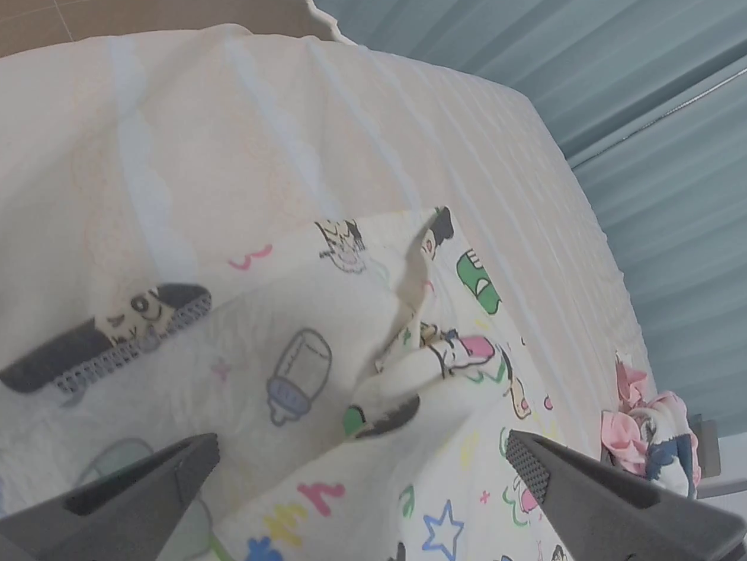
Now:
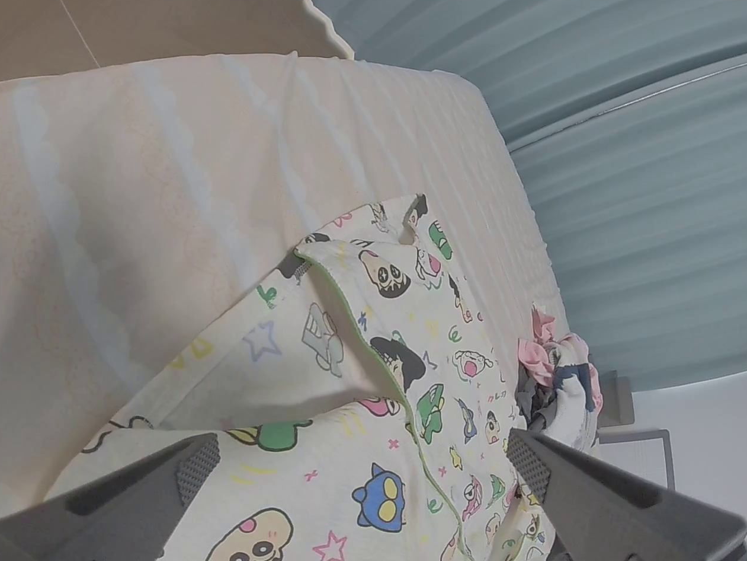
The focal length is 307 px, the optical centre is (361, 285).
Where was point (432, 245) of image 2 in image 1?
[463, 290]
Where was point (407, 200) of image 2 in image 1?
[417, 216]
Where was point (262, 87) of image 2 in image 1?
[142, 57]
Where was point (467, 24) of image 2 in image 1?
[505, 30]
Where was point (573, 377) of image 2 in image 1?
[671, 459]
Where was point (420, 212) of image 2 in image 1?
[440, 234]
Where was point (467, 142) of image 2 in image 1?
[517, 148]
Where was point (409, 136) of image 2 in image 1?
[425, 128]
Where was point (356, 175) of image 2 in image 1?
[307, 175]
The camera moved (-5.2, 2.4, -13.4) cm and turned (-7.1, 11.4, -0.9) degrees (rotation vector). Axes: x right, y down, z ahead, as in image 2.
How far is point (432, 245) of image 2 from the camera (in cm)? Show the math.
Same point in image 1: (463, 290)
Lens distortion: small
Without the rotation = (463, 290) rotated by (7.1, -11.4, 0.9) degrees = (399, 253)
Parallax in x = 399 − 432 = -33 px
Pixels from centre = 399 − 361 = 38 px
Depth = (focal length × move right − pixels from centre × move ahead) / parallax = (307 × (-5.2) − 38 × (-13.4)) / (-33) = (-1596.4 − (-509.2)) / (-33) = -1087.2 / (-33) = 32.9 cm
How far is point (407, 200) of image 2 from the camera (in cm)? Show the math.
Same point in image 1: (417, 216)
Lens distortion: small
Without the rotation = (417, 216) rotated by (7.1, -11.4, 0.9) degrees = (358, 177)
Parallax in x = 358 − 407 = -49 px
Pixels from centre = 358 − 361 = -3 px
Depth = (focal length × move right − pixels from centre × move ahead) / parallax = (307 × (-5.2) − (-3) × (-13.4)) / (-49) = (-1596.4 − 40.2) / (-49) = -1636.6 / (-49) = 33.4 cm
